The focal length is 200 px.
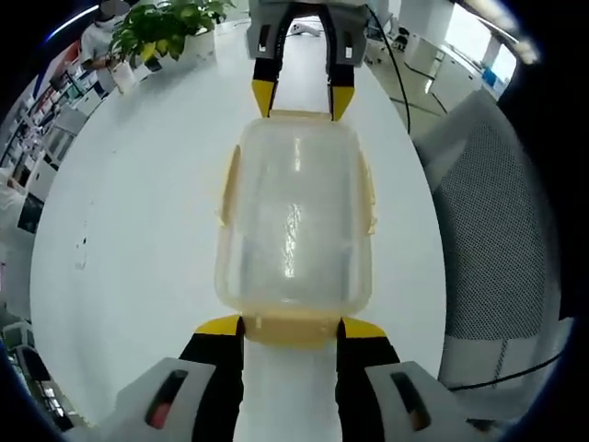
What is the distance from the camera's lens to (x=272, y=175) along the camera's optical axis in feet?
0.624

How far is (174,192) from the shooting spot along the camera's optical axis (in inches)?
9.13

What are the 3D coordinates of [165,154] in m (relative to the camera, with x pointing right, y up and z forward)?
(-0.210, 0.123, 0.258)

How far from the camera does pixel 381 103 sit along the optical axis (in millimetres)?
302

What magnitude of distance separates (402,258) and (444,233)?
0.115 m

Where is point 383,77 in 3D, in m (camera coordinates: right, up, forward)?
(1.195, 1.950, 1.756)

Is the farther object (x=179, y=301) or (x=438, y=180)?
(x=438, y=180)

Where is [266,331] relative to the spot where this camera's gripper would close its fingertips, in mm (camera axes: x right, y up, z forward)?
(-13, -12, -18)

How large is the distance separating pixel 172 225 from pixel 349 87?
0.818 ft

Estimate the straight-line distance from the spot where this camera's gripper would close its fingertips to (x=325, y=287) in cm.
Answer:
5.3

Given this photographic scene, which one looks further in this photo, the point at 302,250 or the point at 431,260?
the point at 431,260

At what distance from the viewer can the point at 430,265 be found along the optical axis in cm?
19.7

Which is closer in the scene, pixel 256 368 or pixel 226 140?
pixel 256 368

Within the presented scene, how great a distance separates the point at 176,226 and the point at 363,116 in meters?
0.336

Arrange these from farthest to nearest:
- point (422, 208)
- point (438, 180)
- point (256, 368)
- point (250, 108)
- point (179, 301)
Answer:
point (250, 108)
point (438, 180)
point (422, 208)
point (179, 301)
point (256, 368)

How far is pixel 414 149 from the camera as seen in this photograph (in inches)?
10.24

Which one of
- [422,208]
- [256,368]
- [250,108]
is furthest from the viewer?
[250,108]

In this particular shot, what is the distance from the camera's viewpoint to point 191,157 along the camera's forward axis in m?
0.252

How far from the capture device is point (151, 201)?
229 millimetres

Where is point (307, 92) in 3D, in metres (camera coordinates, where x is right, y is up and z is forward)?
(0.031, 0.256, 0.304)

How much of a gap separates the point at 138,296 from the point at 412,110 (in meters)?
2.418

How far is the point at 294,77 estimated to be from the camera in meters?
0.327

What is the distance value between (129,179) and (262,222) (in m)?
0.278

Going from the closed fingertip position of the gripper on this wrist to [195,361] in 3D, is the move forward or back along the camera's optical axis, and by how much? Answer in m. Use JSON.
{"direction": "back", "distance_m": 0.065}

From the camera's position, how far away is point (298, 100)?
0.293 meters

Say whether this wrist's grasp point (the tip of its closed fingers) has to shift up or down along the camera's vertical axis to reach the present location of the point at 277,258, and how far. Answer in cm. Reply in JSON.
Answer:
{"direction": "up", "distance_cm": 2.3}

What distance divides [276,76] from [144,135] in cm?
33.5
